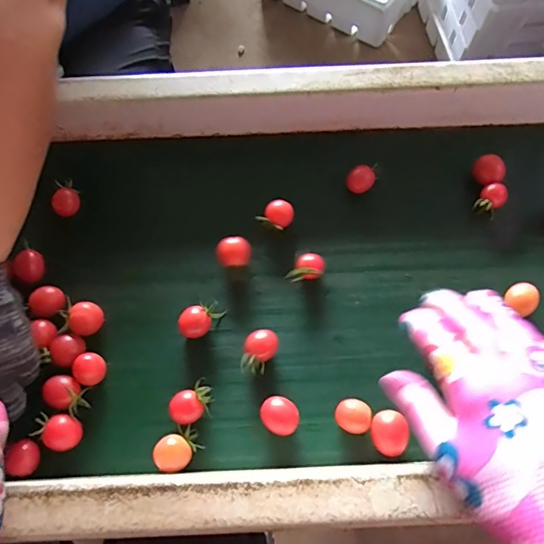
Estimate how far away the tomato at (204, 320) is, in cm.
37.3
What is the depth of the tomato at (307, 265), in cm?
38.3
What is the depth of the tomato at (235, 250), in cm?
39.1
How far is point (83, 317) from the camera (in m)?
0.360
